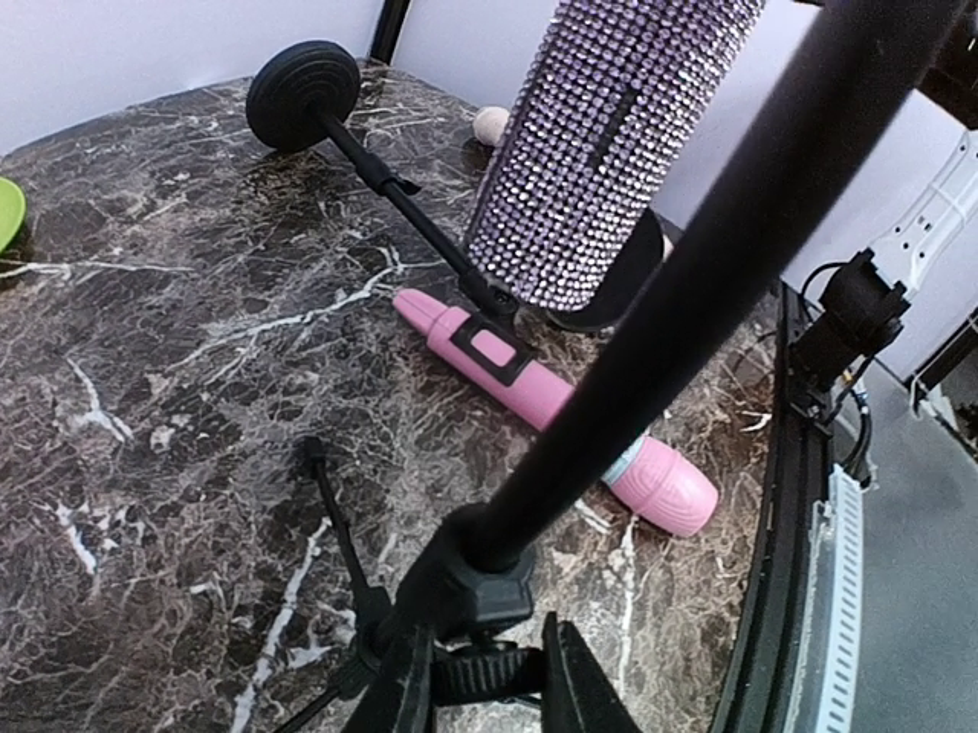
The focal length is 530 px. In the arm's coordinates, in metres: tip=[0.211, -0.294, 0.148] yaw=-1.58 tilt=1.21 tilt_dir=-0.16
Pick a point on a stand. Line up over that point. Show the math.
Stand: at (841, 92)
Spot straight below the gripper: (489, 646)
Error right in the image ≈ -0.006 m (measured in the arm's xy plane; from this camera angle, the point appears right of the landing spot)
Error up in the image ≈ 0.016 m
Image right, in the arm's axes = (cos(yaw), sin(yaw)) = (cos(-1.58), sin(-1.58)) = (-0.009, -1.000)
Image up, in the arm's axes = (-sin(yaw), cos(yaw)) = (1.000, -0.009)
Move = error right × image right + error up × image up = -0.006 × (-0.009, -1.000) + 0.016 × (1.000, -0.009) = (0.016, 0.006) m
Goal = tip + move = (0.211, -0.294) + (0.016, 0.006) = (0.227, -0.288) m
Length of the move = √(0.016² + 0.006²) = 0.017 m
Lined up already (within 0.02 m)? 0.017 < 0.02, so yes
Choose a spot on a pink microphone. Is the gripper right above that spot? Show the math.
Pink microphone: at (653, 480)
Spot straight below the gripper: (489, 646)
Error right in the image ≈ 0.139 m
Error up in the image ≈ 0.121 m
Image right, in the arm's axes = (cos(yaw), sin(yaw)) = (cos(-1.58), sin(-1.58)) = (-0.009, -1.000)
Image up, in the arm's axes = (-sin(yaw), cos(yaw)) = (1.000, -0.009)
Move = error right × image right + error up × image up = 0.139 × (-0.009, -1.000) + 0.121 × (1.000, -0.009) = (0.120, -0.140) m
Goal = tip + move = (0.211, -0.294) + (0.120, -0.140) = (0.331, -0.434) m
Length of the move = √(0.120² + (-0.140)²) = 0.184 m
Lined up (within 0.02 m)? 0.184 ≥ 0.02, so no
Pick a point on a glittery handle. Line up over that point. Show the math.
Glittery handle: at (622, 80)
Spot straight below the gripper: (489, 646)
Error right in the image ≈ -0.006 m (measured in the arm's xy plane; from this camera angle, the point appears right of the landing spot)
Error up in the image ≈ 0.067 m
Image right, in the arm's axes = (cos(yaw), sin(yaw)) = (cos(-1.58), sin(-1.58)) = (-0.009, -1.000)
Image up, in the arm's axes = (-sin(yaw), cos(yaw)) = (1.000, -0.009)
Move = error right × image right + error up × image up = -0.006 × (-0.009, -1.000) + 0.067 × (1.000, -0.009) = (0.067, 0.005) m
Goal = tip + move = (0.211, -0.294) + (0.067, 0.005) = (0.278, -0.289) m
Length of the move = √(0.067² + 0.005²) = 0.067 m
Lined up already (within 0.02 m)? 0.067 ≥ 0.02, so no
